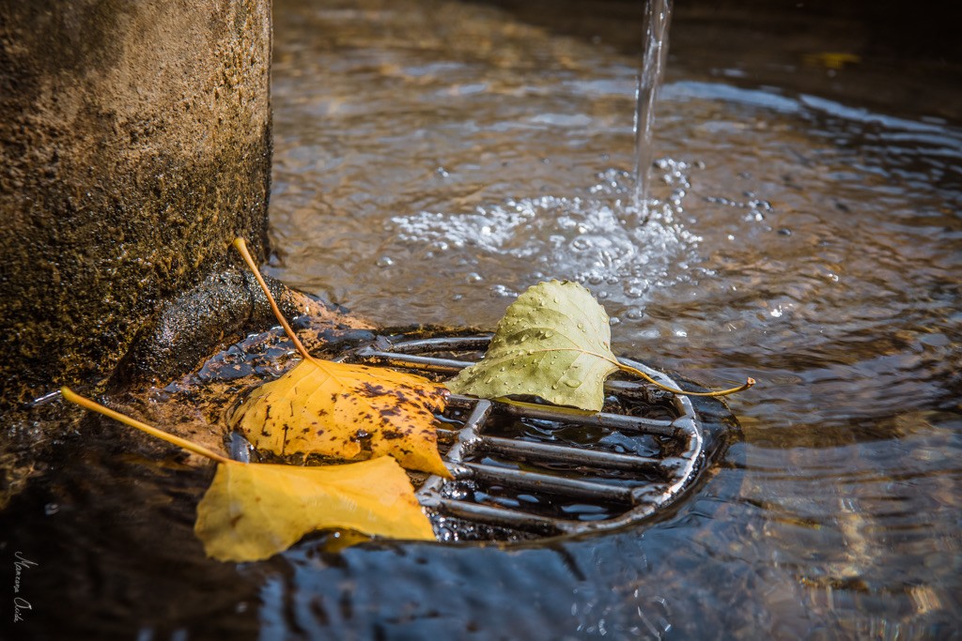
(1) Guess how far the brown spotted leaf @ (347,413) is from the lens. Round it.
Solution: 0.40 metres
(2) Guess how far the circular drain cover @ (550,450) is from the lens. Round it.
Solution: 0.40 metres
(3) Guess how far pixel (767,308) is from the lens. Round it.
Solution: 0.52 metres
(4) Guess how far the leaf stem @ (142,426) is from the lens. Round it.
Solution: 0.38 metres
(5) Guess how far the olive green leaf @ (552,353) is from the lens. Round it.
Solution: 0.42 metres
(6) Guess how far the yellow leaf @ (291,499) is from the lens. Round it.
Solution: 0.35 metres
